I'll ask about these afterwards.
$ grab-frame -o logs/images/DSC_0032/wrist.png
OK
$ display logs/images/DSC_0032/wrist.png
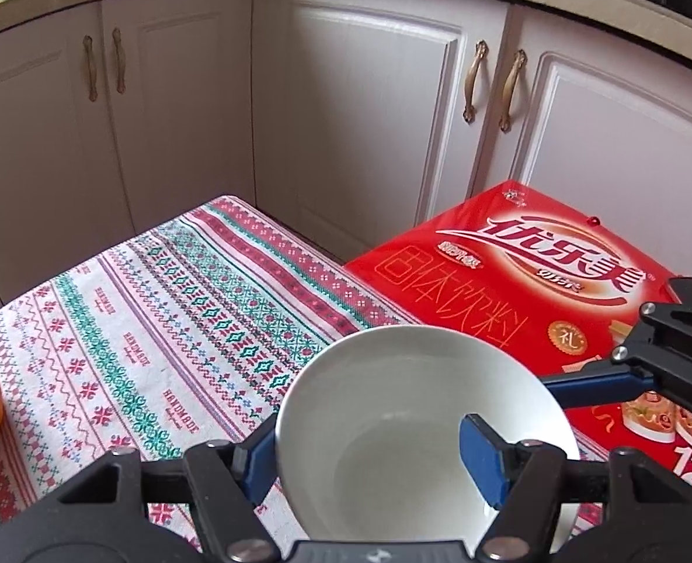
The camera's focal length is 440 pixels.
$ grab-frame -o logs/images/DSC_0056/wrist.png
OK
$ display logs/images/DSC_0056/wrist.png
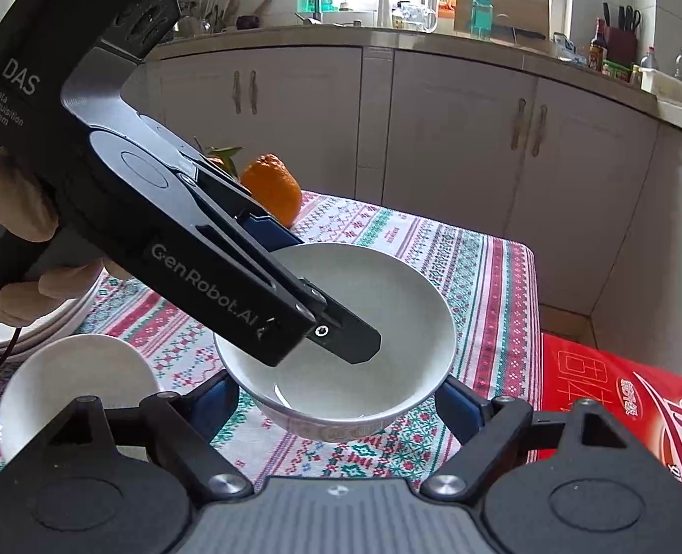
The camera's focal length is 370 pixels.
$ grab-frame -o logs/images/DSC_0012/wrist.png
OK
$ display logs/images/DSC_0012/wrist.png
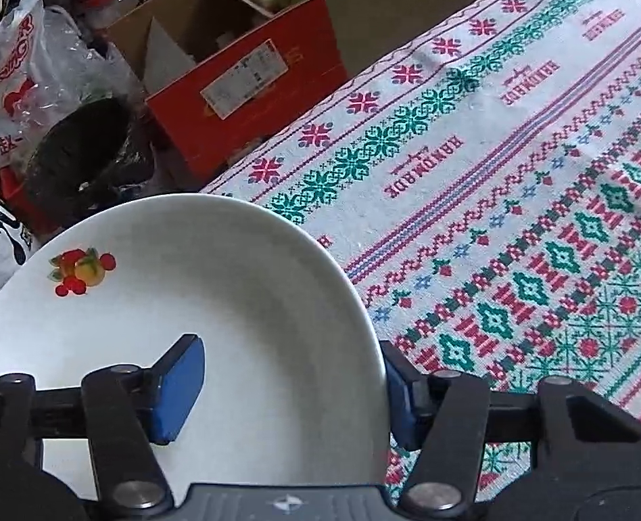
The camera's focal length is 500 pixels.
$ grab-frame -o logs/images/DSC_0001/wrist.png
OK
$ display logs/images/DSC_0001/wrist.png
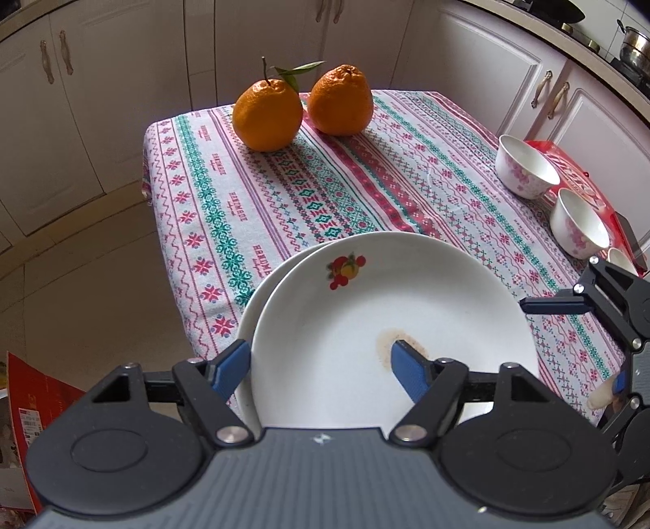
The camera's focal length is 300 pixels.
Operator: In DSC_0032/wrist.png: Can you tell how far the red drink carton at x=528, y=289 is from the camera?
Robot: Roughly 39.8 cm.
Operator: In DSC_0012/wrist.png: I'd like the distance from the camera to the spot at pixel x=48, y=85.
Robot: Looks like 91.1 cm.
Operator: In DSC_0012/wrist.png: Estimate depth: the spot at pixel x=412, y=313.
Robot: 17.9 cm from the camera.
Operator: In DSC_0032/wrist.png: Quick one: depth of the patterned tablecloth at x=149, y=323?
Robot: The camera is 32.4 cm from the patterned tablecloth at x=149, y=323.
